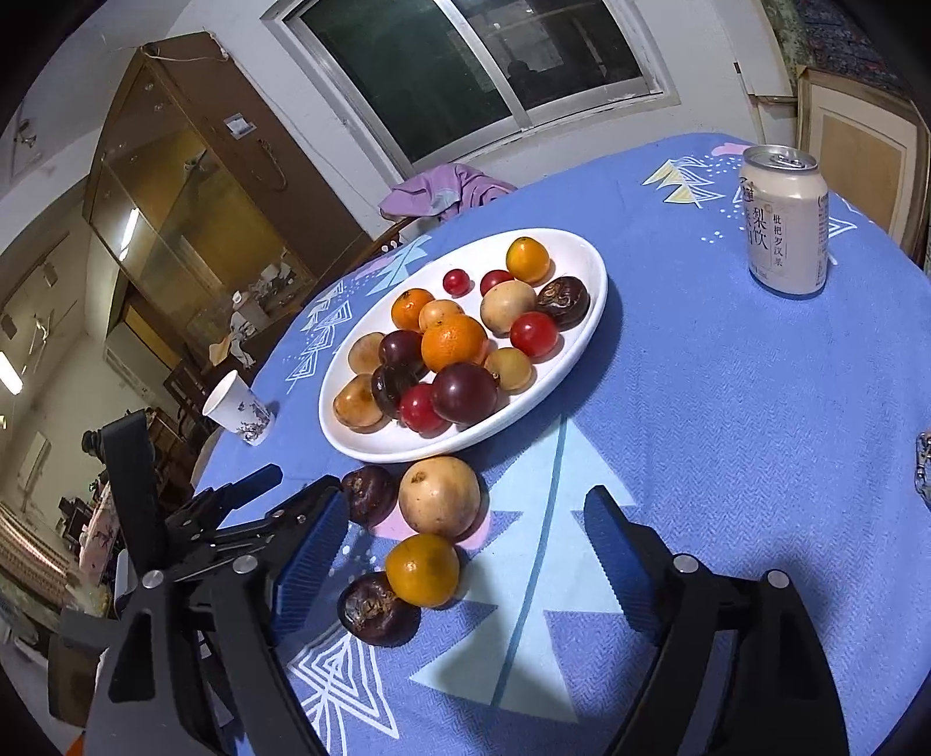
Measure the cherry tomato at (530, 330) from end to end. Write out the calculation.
True span: about 2.9 cm
Edge pixels: (516, 320), (553, 347)
Apparent span = sqrt((553 - 516)^2 + (347 - 320)^2) = 46 px
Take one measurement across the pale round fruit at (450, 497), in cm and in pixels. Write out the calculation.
True span: about 4.3 cm
Edge pixels: (400, 485), (479, 505)
Apparent span = sqrt((479 - 400)^2 + (505 - 485)^2) = 81 px
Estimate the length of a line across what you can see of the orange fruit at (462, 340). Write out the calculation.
True span: about 4.7 cm
Edge pixels: (421, 347), (487, 336)
Apparent span = sqrt((487 - 421)^2 + (347 - 336)^2) = 67 px
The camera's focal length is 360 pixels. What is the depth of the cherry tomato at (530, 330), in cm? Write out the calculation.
Distance = focal length * true span / apparent span = 360 * 2.9 / 46 = 22.7 cm
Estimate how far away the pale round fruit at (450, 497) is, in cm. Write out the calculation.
Distance = focal length * true span / apparent span = 360 * 4.3 / 81 = 19.1 cm
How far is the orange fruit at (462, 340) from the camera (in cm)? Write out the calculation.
Distance = focal length * true span / apparent span = 360 * 4.7 / 67 = 25.3 cm
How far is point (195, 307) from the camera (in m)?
1.488
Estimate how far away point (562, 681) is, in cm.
11.2
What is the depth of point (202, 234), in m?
1.115
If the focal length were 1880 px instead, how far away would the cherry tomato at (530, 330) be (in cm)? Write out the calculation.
Distance = focal length * true span / apparent span = 1880 * 2.9 / 46 = 118.5 cm
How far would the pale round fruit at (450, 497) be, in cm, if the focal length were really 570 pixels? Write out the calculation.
Distance = focal length * true span / apparent span = 570 * 4.3 / 81 = 30.3 cm
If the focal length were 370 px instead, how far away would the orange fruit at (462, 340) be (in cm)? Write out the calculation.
Distance = focal length * true span / apparent span = 370 * 4.7 / 67 = 26.0 cm
